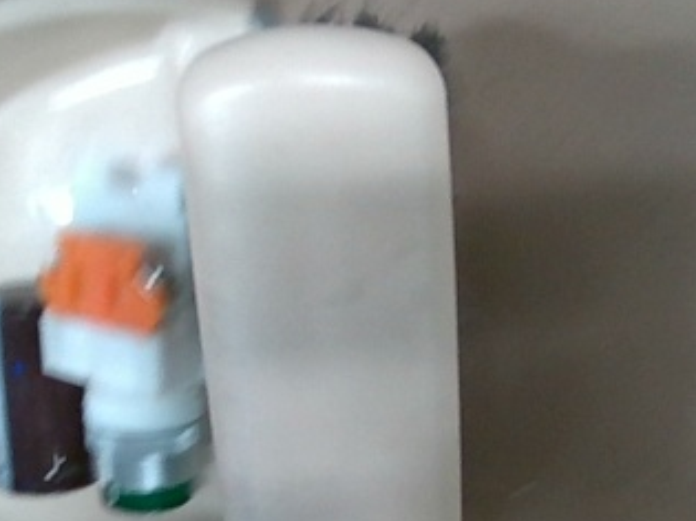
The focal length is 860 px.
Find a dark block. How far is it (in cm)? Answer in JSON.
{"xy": [29, 391], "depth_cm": 21.4}
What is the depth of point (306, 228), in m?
0.126
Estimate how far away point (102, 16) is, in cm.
19.9
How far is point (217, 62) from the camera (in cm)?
12.4
